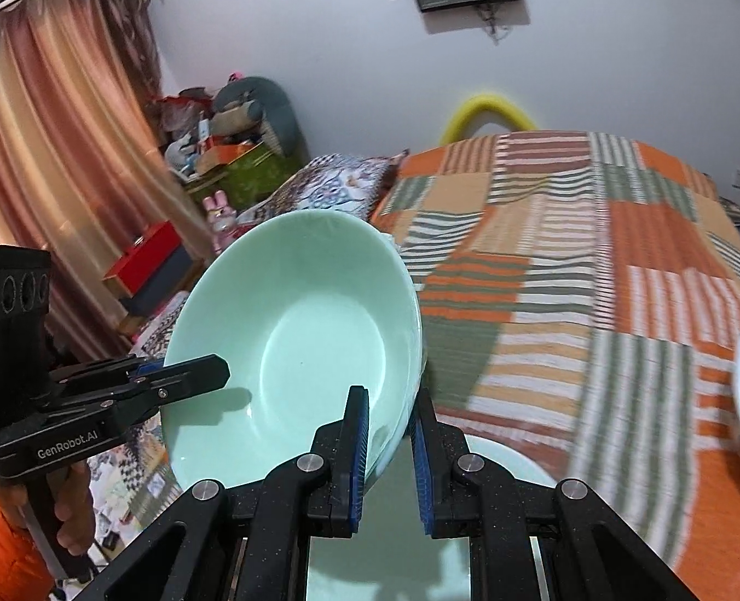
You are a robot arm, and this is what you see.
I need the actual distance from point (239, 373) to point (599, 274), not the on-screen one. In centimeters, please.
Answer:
~33.2 centimeters
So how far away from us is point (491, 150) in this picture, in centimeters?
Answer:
~63.1 centimeters
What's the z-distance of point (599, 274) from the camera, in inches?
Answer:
~11.2 inches
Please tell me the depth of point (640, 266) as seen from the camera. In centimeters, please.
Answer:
~27.8 centimeters
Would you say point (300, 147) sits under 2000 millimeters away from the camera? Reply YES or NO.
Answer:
YES
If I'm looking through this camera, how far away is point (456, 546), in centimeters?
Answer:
~16.4 centimeters
